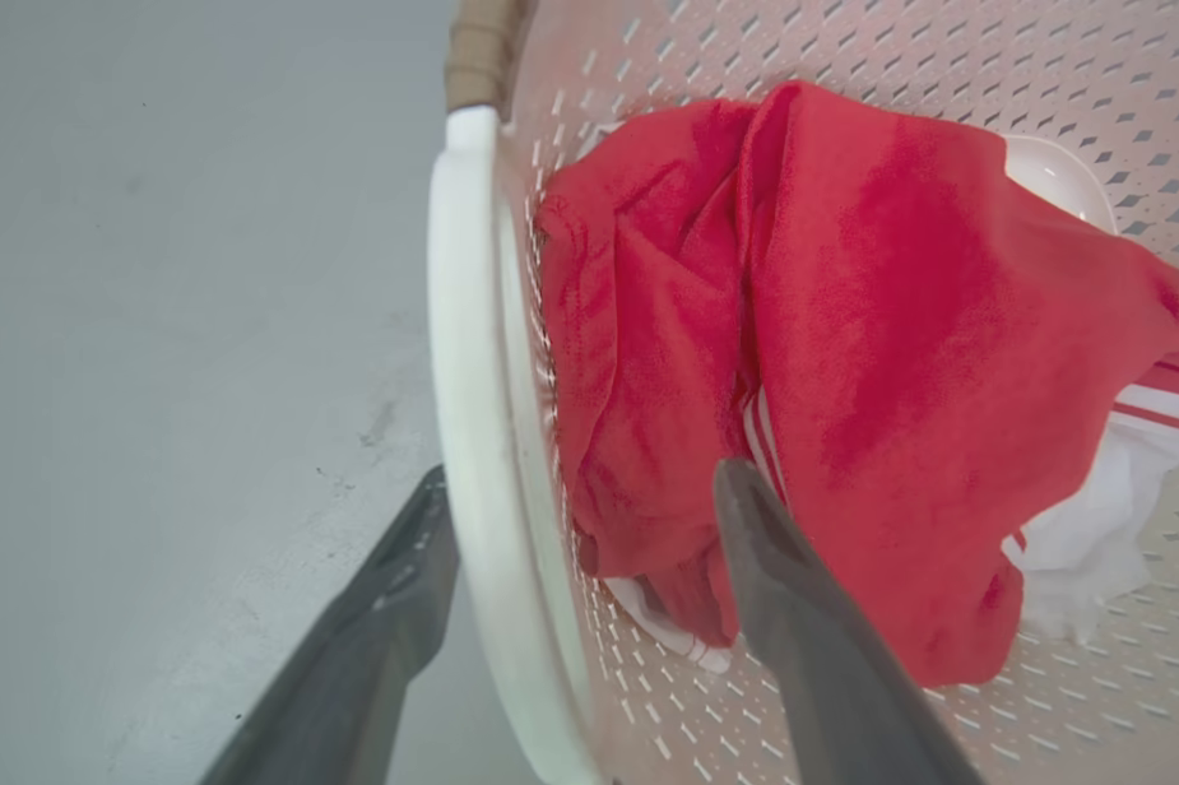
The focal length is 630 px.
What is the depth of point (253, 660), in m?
0.239
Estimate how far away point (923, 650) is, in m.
0.201
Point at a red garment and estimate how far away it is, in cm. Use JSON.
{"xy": [807, 263], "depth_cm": 19.3}
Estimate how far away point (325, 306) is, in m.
0.247
